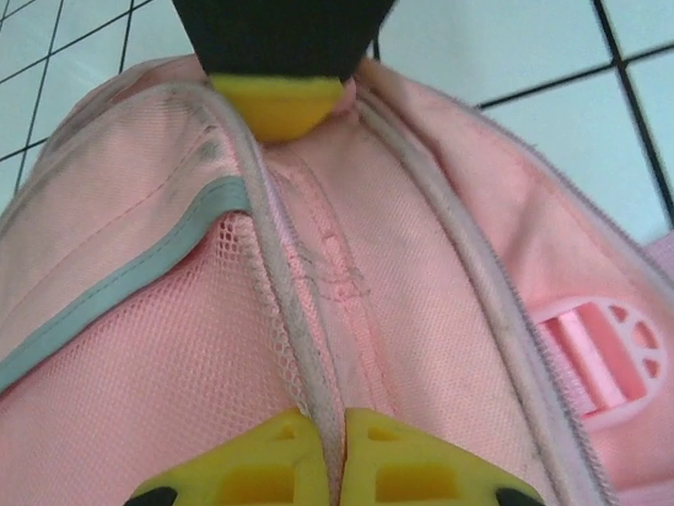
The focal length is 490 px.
Comparing the surface at (623,66) and the pink plastic buckle seen at (600,358), the more distant object is the surface at (623,66).
Along the camera's viewing axis, the grey strip seen at (113,290) is 13.1 cm out.
Relative to the camera, the backpack seen at (408,285) sits at a depth of 13.5 cm.
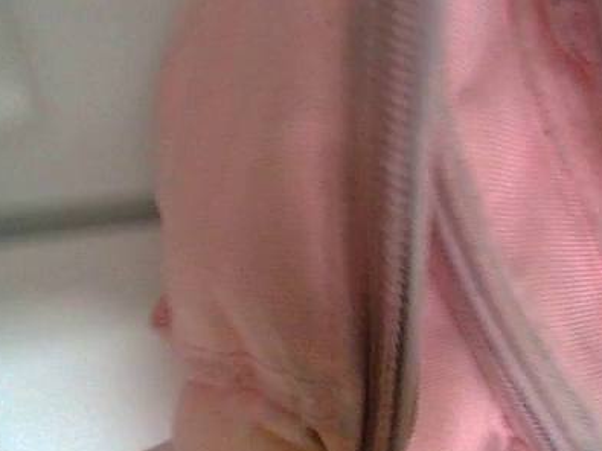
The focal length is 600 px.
Comparing the backpack seen at (279,206) and the surface at (136,294), the more distant object is the surface at (136,294).
Along the camera's viewing axis, the surface at (168,171) is 12.7 cm out.
Relative to the camera, the surface at (301,273) sits at a depth of 9.7 cm.
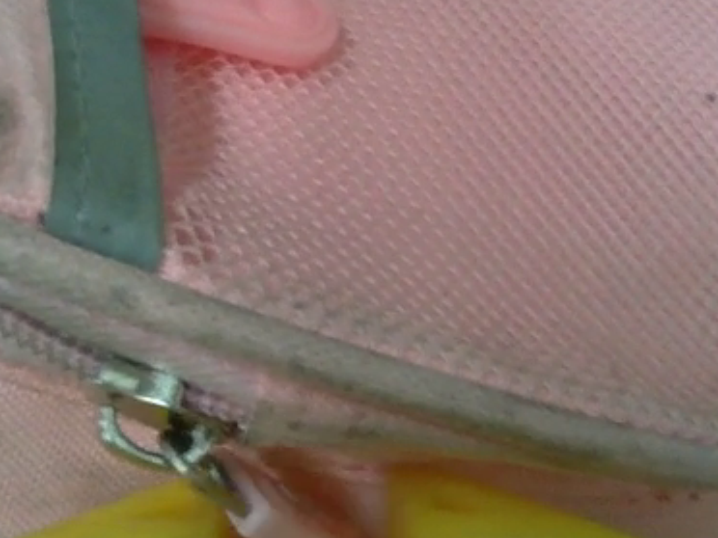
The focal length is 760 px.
Comparing the grey strip seen at (89,43) and the surface at (483,22), the more distant object is the surface at (483,22).
Along the camera's viewing axis, the surface at (62,259) is 6.4 cm out.
Relative to the camera, the surface at (319,228) sits at a depth of 8.1 cm.
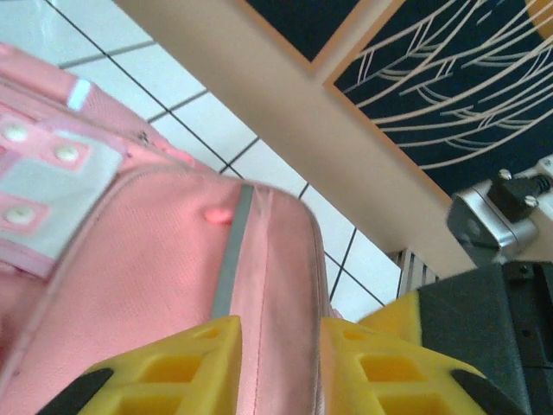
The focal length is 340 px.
Comparing the pink backpack seen at (147,277) and the surface at (470,173), the more distant object is the surface at (470,173).
Along the camera's viewing axis, the surface at (209,60) is 52.4 cm out.
Relative to the camera, the surface at (56,309) sits at a depth of 18.6 cm.
